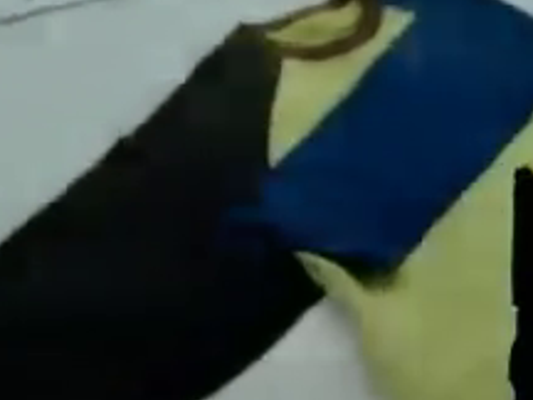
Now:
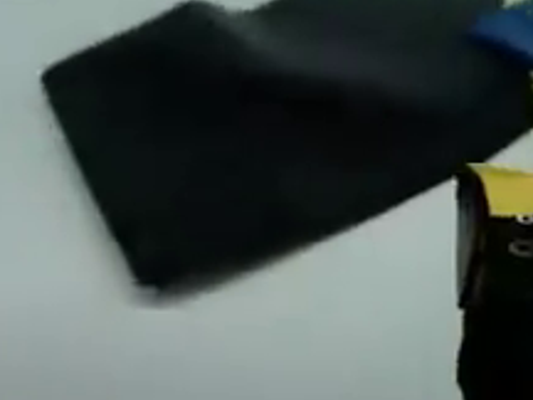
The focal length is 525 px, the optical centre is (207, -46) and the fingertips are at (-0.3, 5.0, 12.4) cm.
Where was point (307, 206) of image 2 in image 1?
out of view
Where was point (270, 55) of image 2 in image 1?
[5, 308]
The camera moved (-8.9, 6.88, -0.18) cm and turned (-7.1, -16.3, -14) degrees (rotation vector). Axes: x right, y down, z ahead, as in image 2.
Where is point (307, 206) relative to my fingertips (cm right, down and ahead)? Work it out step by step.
In image 1: out of view, so can't triangulate
Estimated depth ≈ 17.0 cm
Right of the camera ≈ 3.6 cm
Down from the camera ≈ 9.0 cm
Offset = (right, down, depth) − fingertips = (3.6, 9.0, 17.0) − (-0.3, 5.0, 12.4) = (3.9, 4.0, 4.6) cm
Would closing now pinch that exact spot? no
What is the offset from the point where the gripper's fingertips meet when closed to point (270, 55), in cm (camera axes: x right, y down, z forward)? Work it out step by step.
In image 1: (5, 308)
Lens distortion: too large to triangulate
Estimated depth ≈ 22.4 cm
Right of the camera = (x − centre x) × depth / focal length = (270 − 207) × 22.4 / 525 = 2.7 cm
Down from the camera = (y − centre y) × depth / focal length = (55 − (-46)) × 22.4 / 525 = 4.3 cm
Offset = (right, down, depth) − fingertips = (2.7, 4.3, 22.4) − (-0.3, 5.0, 12.4) = (3.0, -0.7, 10.0) cm
Would closing now pinch that exact spot? no
